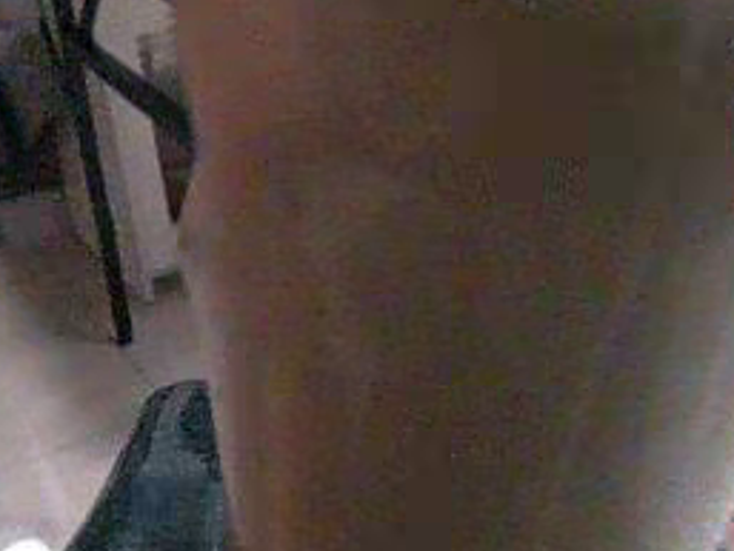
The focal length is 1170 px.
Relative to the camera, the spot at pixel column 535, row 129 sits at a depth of 5.0 cm.
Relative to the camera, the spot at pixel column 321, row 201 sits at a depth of 5.3 cm.
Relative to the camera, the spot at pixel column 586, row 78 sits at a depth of 4.9 cm.
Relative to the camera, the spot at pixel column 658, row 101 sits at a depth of 5.0 cm.
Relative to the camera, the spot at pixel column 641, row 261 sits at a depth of 5.2 cm.
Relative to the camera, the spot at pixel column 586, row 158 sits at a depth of 5.0 cm.
